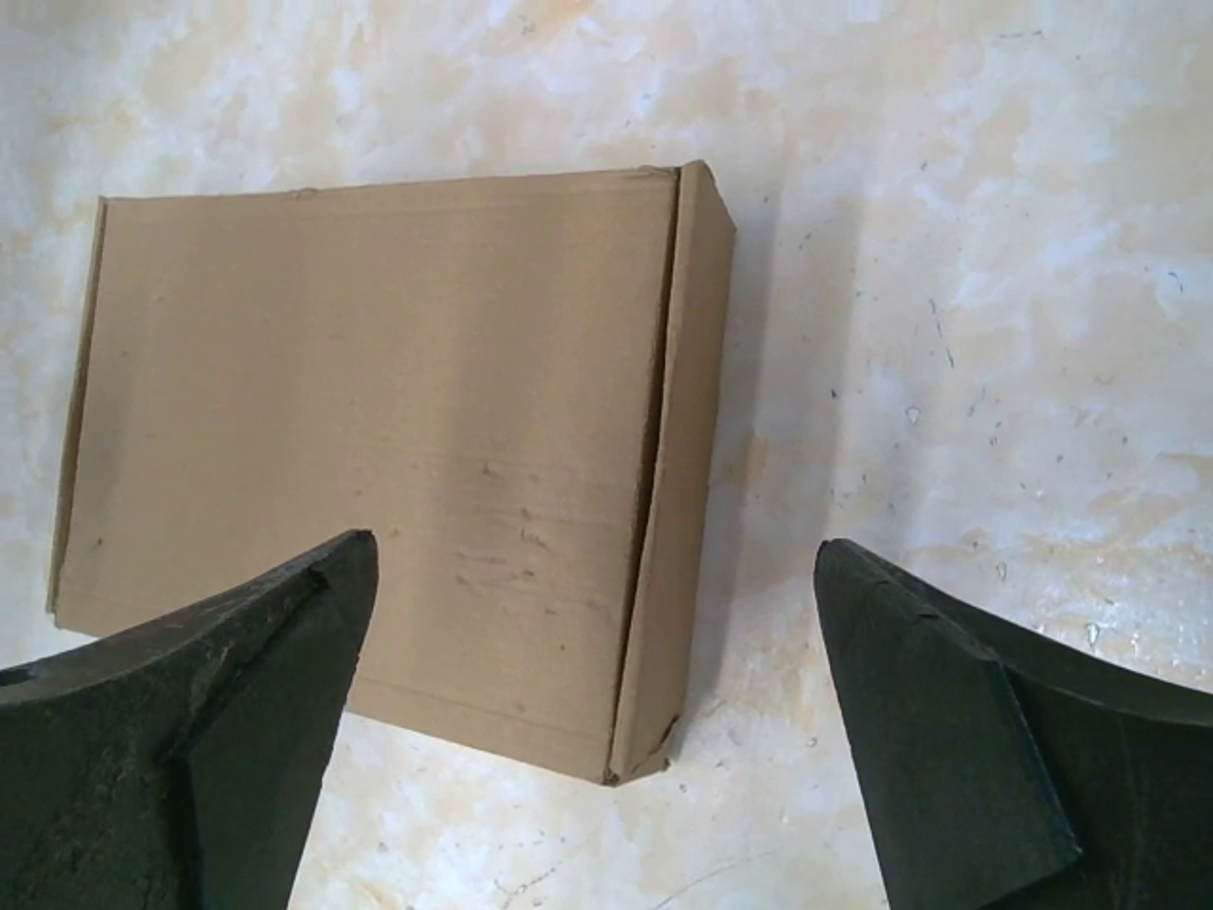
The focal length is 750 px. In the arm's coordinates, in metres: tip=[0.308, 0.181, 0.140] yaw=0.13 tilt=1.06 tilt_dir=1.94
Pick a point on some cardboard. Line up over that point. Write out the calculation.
Cardboard: at (461, 368)
Going straight down, the gripper lands at: (726, 563)
Error right in the picture ≈ -0.070 m
Error up in the picture ≈ 0.061 m
Picture right, in the arm's axes = (cos(yaw), sin(yaw)) = (cos(0.13), sin(0.13)) = (0.992, 0.130)
Picture up, in the arm's axes = (-sin(yaw), cos(yaw)) = (-0.130, 0.992)
Move = error right * picture right + error up * picture up = -0.070 * (0.992, 0.130) + 0.061 * (-0.130, 0.992) = (-0.077, 0.051) m
Goal = tip + move = (0.308, 0.181) + (-0.077, 0.051) = (0.231, 0.232) m
Length of the move = sqrt((-0.077)^2 + 0.051^2) = 0.092 m
Lined up already (within 0.02 m)? 0.092 >= 0.02, so no
